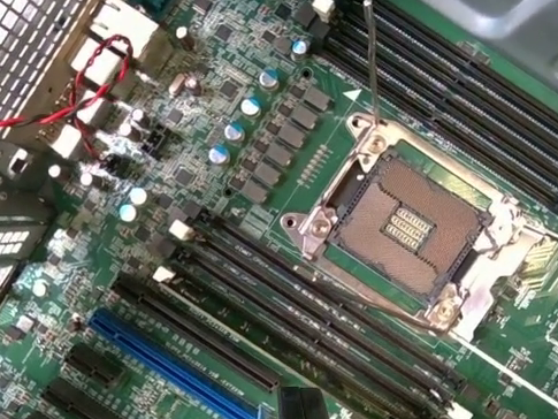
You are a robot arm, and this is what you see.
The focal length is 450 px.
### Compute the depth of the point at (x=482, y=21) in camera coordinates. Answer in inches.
8.3 inches

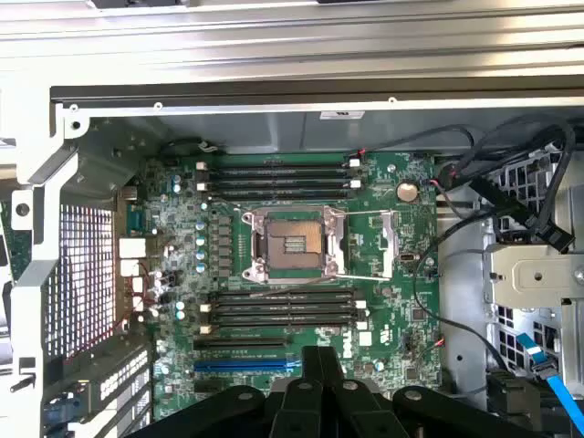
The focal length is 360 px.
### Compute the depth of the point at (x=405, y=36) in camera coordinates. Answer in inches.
14.9 inches

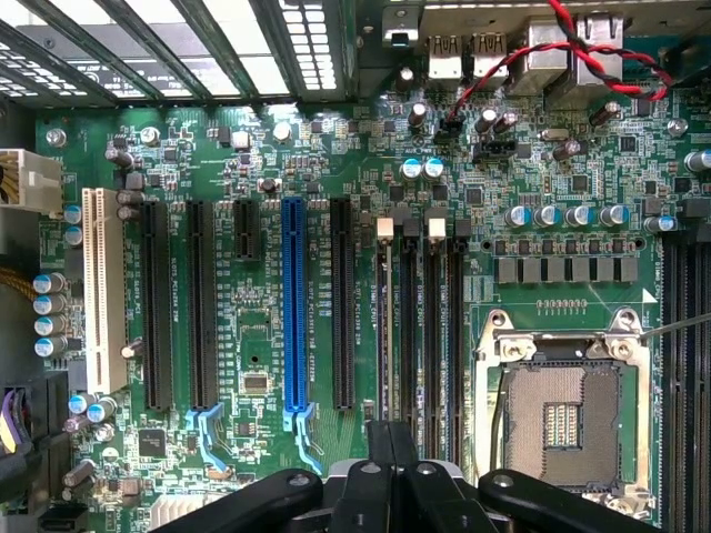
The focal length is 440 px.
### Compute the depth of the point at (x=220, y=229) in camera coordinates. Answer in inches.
7.6 inches

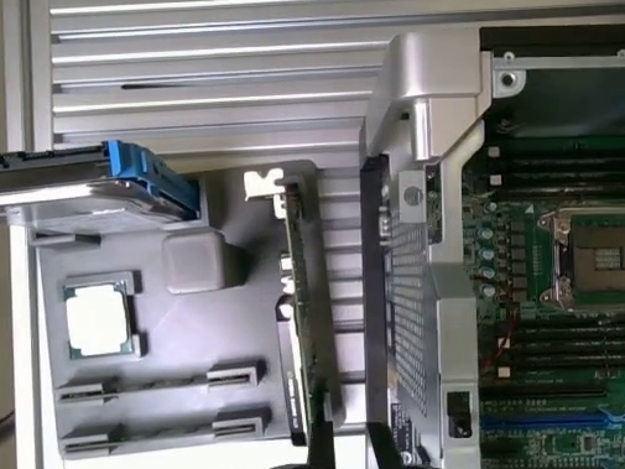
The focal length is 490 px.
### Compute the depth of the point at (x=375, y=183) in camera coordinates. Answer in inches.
14.4 inches

